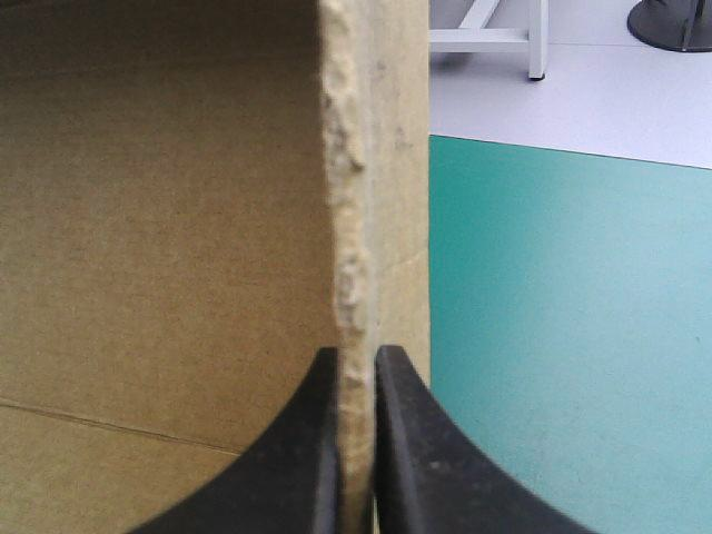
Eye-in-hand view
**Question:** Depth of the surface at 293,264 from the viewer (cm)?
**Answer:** In this image, the depth of the surface at 293,264 is roughly 18.8 cm.

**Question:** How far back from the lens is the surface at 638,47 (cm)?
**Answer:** The surface at 638,47 has a depth from the camera of 187.4 cm.

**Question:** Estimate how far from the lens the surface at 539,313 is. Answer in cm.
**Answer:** Relative to the camera, the surface at 539,313 sits at a depth of 50.5 cm.

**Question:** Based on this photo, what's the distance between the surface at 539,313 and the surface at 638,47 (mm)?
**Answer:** The distance of the surface at 539,313 from the surface at 638,47 is about 1737 mm.

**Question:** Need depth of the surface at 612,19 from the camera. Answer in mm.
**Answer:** The camera sees the surface at 612,19 at a depth of 2029 mm.

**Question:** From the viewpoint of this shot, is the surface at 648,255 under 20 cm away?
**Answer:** Nope.

